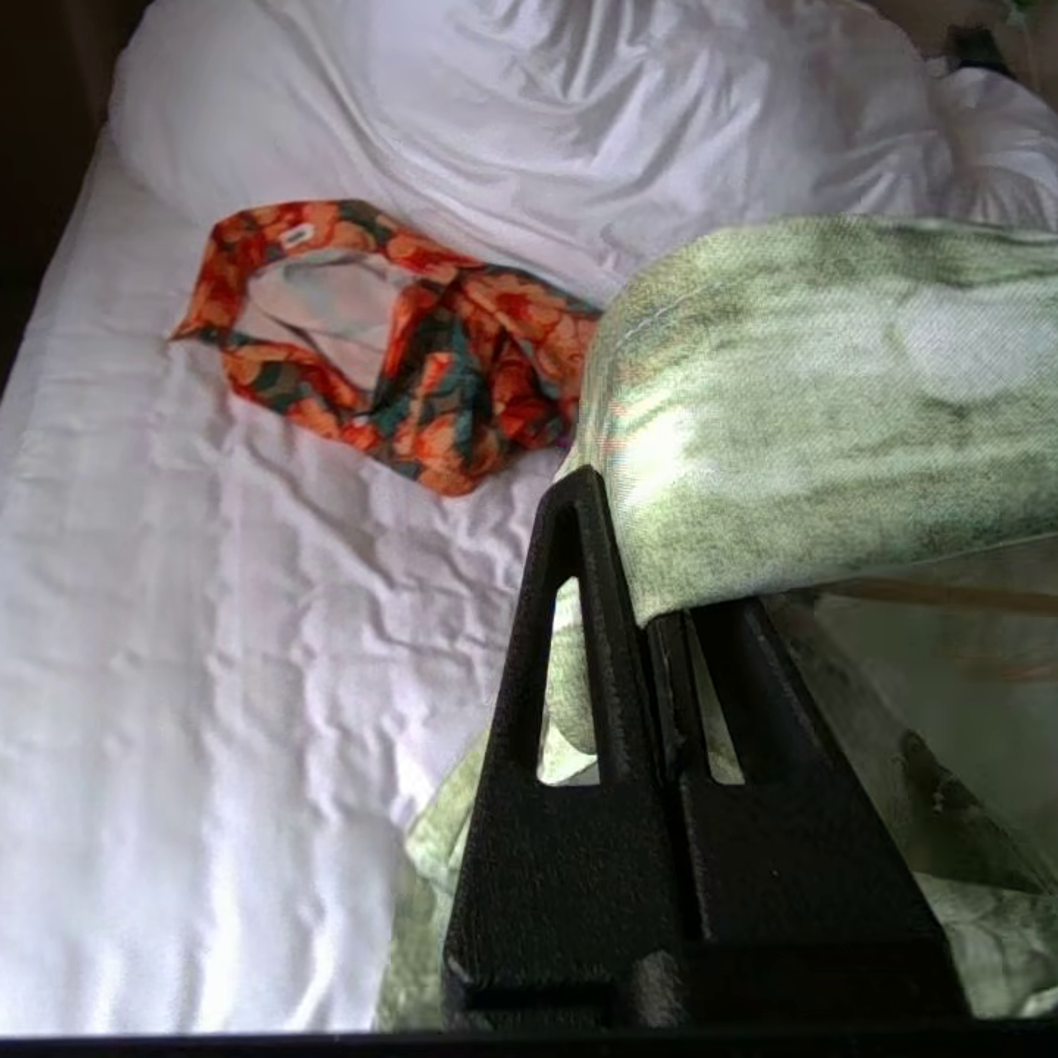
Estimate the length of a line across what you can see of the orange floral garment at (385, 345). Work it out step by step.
True span ~ 20.4 cm
Edges: (344, 441), (431, 241)
Apparent span = sqrt((431 - 344)**2 + (441 - 241)**2) = 218 px
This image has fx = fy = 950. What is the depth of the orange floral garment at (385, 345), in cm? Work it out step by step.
Depth = focal length * true span / apparent span = 950 * 20.4 / 218 = 88.9 cm
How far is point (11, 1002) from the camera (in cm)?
54.3
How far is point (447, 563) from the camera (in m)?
0.792
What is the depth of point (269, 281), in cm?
92.3
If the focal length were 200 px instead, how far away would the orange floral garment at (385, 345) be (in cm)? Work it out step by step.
Depth = focal length * true span / apparent span = 200 * 20.4 / 218 = 18.7 cm
